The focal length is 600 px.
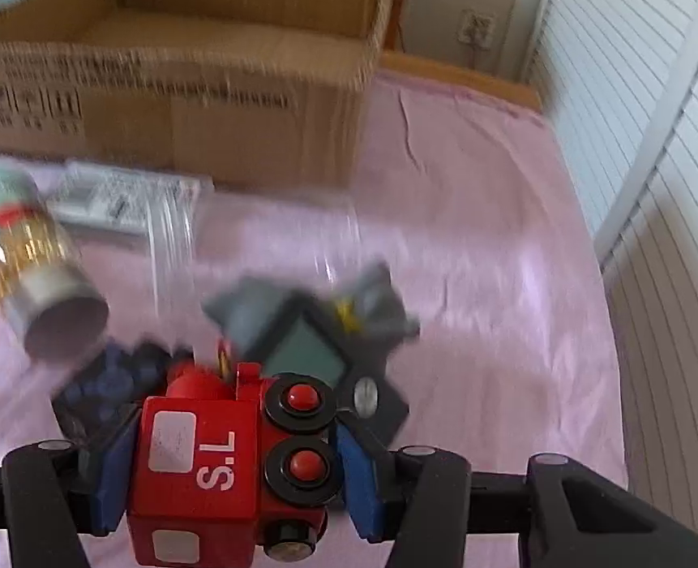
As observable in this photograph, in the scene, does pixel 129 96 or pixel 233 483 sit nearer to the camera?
pixel 233 483

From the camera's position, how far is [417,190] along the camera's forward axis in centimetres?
37.0

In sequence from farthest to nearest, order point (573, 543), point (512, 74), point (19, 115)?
1. point (512, 74)
2. point (19, 115)
3. point (573, 543)

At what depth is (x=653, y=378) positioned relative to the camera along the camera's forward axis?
55.0 cm

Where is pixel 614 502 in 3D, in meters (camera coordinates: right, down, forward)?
(0.041, 0.032, 0.080)

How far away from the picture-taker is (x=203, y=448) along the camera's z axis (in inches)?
4.67

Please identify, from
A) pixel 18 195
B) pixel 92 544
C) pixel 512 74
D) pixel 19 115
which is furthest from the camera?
pixel 512 74

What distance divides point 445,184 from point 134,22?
0.311 meters

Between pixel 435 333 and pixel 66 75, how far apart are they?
0.235m

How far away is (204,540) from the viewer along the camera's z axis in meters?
0.112

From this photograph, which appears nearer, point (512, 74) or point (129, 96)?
point (129, 96)

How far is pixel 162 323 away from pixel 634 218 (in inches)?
23.12

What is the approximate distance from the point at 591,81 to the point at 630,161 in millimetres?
248

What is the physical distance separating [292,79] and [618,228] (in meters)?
0.541

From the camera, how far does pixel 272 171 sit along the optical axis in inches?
12.54

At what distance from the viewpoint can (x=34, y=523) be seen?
0.214 feet

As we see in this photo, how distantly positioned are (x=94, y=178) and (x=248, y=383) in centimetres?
22.2

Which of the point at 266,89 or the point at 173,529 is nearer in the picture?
the point at 173,529

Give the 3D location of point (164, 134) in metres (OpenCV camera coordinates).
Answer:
(-0.099, -0.082, 0.310)

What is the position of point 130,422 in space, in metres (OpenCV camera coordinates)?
(-0.044, 0.029, 0.116)

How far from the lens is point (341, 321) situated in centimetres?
22.8

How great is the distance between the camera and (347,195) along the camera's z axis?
0.351 metres

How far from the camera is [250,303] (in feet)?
0.732
